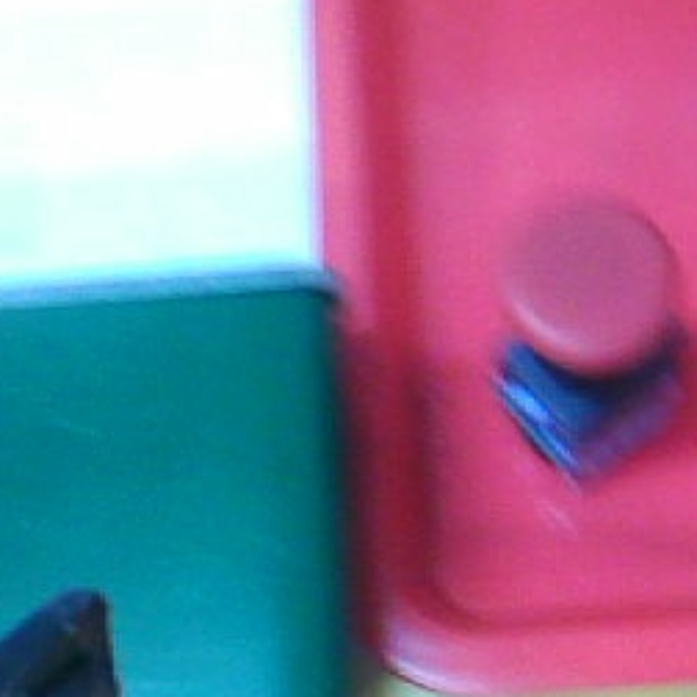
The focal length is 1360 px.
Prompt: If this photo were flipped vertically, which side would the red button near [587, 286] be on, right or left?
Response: right

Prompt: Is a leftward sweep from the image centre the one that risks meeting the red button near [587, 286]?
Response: no

